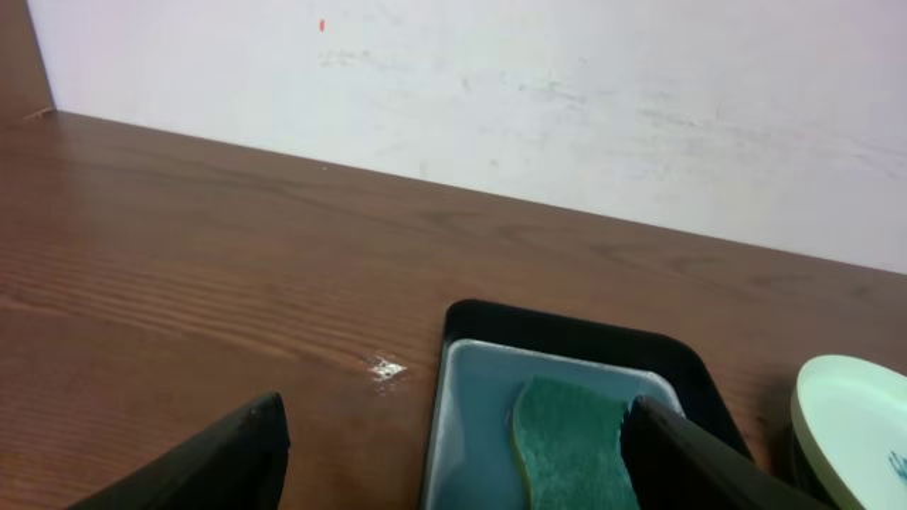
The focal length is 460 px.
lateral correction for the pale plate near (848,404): right
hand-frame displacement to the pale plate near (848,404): right by 29.2 cm, down by 17.7 cm and forward by 18.7 cm
